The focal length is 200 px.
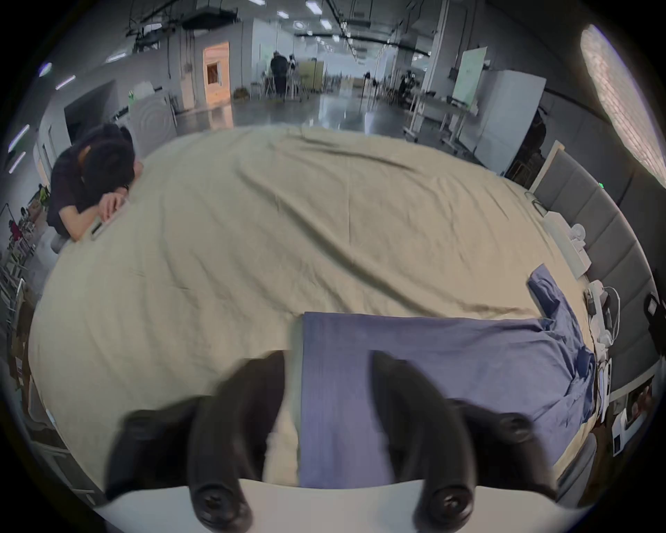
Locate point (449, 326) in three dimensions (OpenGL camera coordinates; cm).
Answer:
(14.0, -7.1, -20.4)

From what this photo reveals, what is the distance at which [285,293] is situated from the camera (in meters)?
0.216

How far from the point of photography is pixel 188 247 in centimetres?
24.2

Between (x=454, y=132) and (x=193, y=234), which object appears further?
(x=454, y=132)

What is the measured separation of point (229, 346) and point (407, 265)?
9.47 inches

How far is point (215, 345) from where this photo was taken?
17.2 cm

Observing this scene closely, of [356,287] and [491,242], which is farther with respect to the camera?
[491,242]

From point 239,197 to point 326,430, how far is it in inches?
14.29

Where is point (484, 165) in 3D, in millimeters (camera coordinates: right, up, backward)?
(2355, 1590, -2202)

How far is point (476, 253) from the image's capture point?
29.7 cm

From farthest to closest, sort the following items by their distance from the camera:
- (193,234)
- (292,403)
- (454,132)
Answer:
(454,132) → (193,234) → (292,403)

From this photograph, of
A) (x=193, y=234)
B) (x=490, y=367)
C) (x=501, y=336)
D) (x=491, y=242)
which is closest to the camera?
(x=490, y=367)

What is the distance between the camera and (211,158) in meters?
0.431

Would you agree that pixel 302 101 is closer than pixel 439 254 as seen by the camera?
No

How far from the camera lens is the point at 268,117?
257.5 cm

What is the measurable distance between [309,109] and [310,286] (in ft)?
13.659

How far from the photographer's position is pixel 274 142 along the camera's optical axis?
1.646 ft

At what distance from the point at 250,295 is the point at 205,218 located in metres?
0.181

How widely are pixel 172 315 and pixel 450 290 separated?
0.360m

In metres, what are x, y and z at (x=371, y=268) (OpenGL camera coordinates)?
(0.049, -0.001, -0.248)

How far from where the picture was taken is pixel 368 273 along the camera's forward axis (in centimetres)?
24.3

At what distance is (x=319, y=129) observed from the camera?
1.999 feet

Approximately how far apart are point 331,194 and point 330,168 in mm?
111
